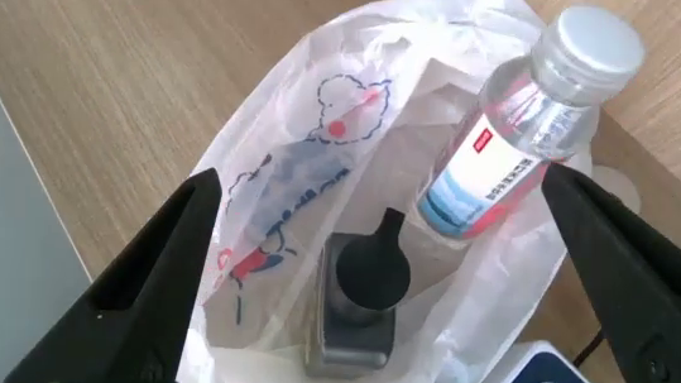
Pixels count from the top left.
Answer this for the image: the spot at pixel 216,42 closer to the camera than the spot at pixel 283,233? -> no
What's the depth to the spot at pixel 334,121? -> 33.4 cm
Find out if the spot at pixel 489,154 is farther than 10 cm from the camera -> yes
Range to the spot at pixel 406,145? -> 33.2 cm
